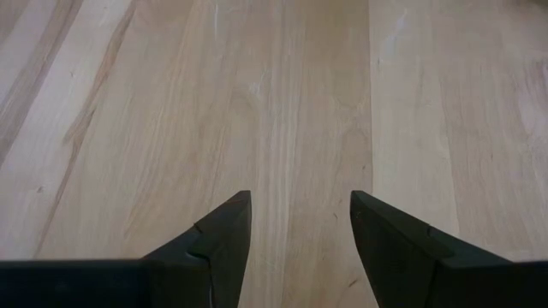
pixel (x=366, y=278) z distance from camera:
5.7 in
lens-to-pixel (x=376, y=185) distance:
6.4 in
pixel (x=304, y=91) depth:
7.4 in
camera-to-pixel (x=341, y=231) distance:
6.0 in
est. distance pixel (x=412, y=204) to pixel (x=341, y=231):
1.7 in
